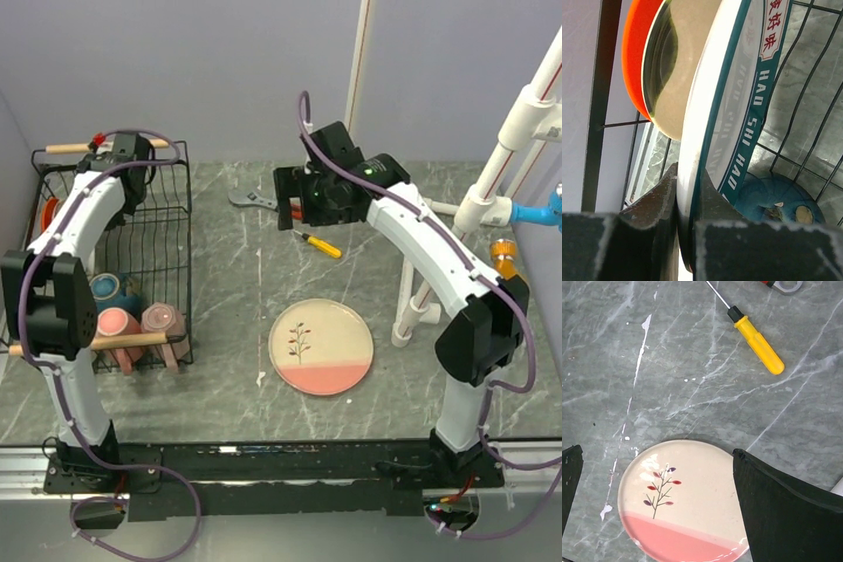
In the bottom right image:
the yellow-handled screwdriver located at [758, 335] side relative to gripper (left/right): right
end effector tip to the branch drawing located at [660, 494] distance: 25.0 cm
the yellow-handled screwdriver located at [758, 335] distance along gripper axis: 18.9 cm
